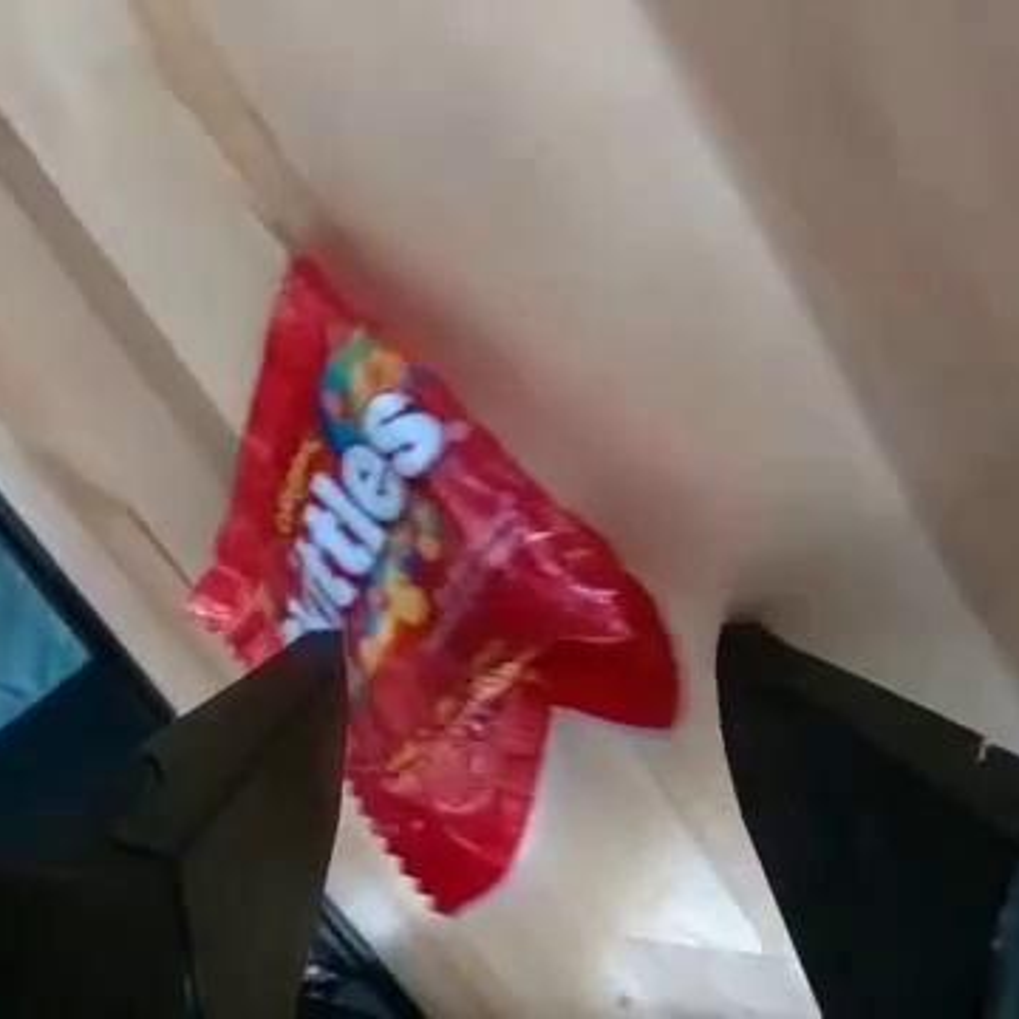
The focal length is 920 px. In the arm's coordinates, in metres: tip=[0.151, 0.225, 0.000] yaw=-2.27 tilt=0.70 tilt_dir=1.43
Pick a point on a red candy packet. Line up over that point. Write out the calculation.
Red candy packet: pixel (431, 626)
Spot straight below the gripper: (550, 665)
Gap right in the picture ≈ -0.014 m
Gap up in the picture ≈ 0.003 m
Picture right, in the arm's axes = (cos(yaw), sin(yaw)) = (cos(-2.27), sin(-2.27)) = (-0.644, -0.765)
Picture up, in the arm's axes = (-sin(yaw), cos(yaw)) = (0.765, -0.644)
Move = gap right × picture right + gap up × picture up = -0.014 × (-0.644, -0.765) + 0.003 × (0.765, -0.644) = (0.011, 0.009) m
Goal = tip + move = (0.151, 0.225) + (0.011, 0.009) = (0.162, 0.234) m
Length of the move = √(0.011² + 0.009²) = 0.014 m
Already lined up (within 0.02 m)? 0.014 < 0.02, so yes
